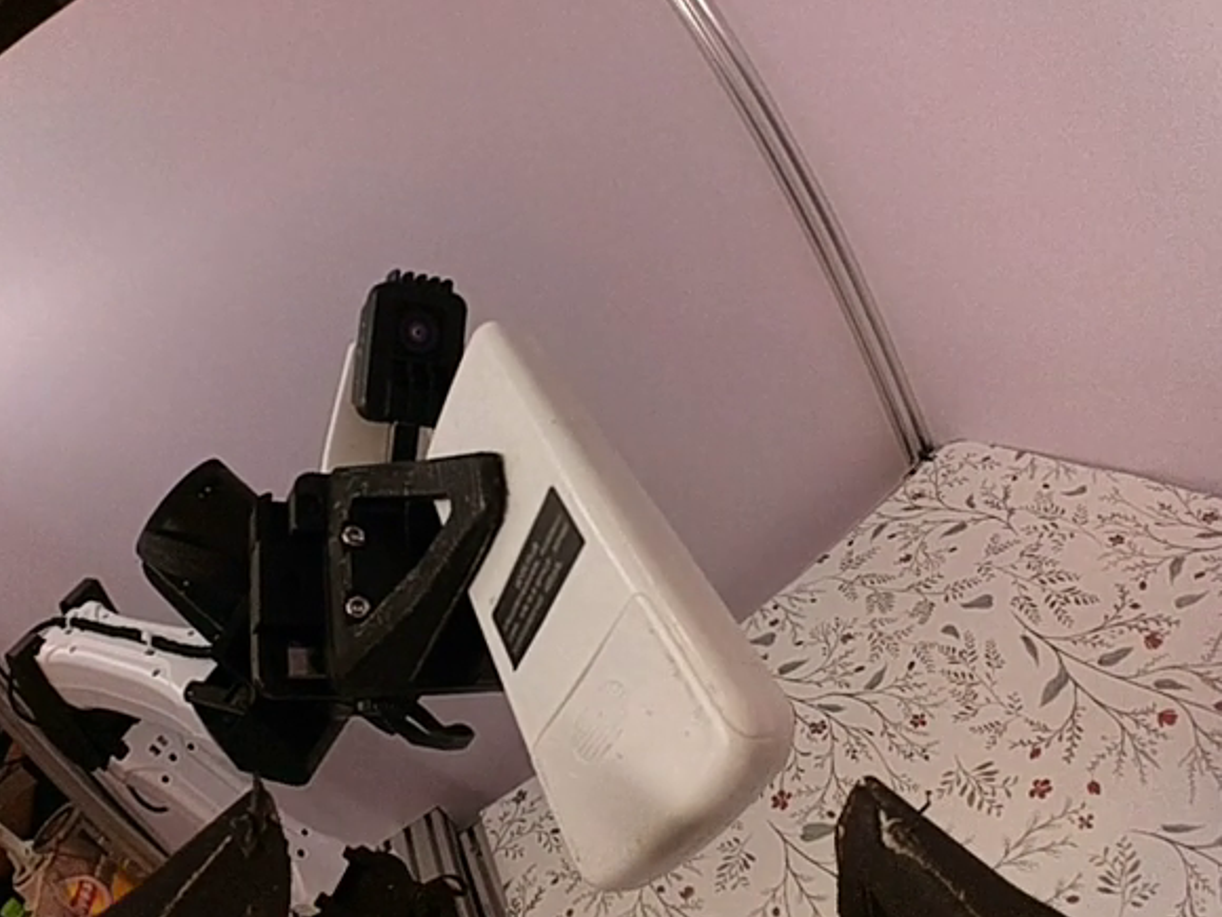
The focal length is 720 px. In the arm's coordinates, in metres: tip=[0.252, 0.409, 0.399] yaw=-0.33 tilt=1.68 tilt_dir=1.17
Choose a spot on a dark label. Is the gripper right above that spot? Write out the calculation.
Dark label: at (555, 544)
Spot straight below the gripper: below the picture
Offset right in the picture ≈ 0.010 m
Offset up in the picture ≈ 0.053 m
Picture right, in the arm's axes = (cos(yaw), sin(yaw)) = (cos(-0.33), sin(-0.33)) = (0.946, -0.324)
Picture up, in the arm's axes = (-sin(yaw), cos(yaw)) = (0.324, 0.946)
Move = offset right · picture right + offset up · picture up = 0.010 · (0.946, -0.324) + 0.053 · (0.324, 0.946) = (0.027, 0.047) m
Target = tip + move = (0.252, 0.409) + (0.027, 0.047) = (0.279, 0.456) m
Length of the move = √(0.027² + 0.047²) = 0.054 m
Lined up (within 0.02 m)? 0.054 ≥ 0.02, so no
